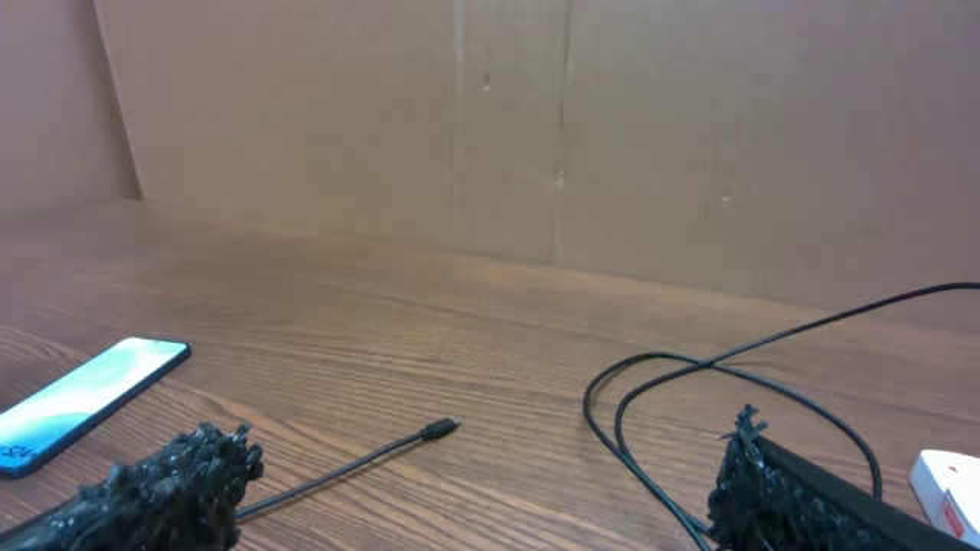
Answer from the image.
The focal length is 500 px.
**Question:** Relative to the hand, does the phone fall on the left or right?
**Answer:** left

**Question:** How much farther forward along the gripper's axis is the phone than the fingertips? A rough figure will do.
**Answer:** 23 cm

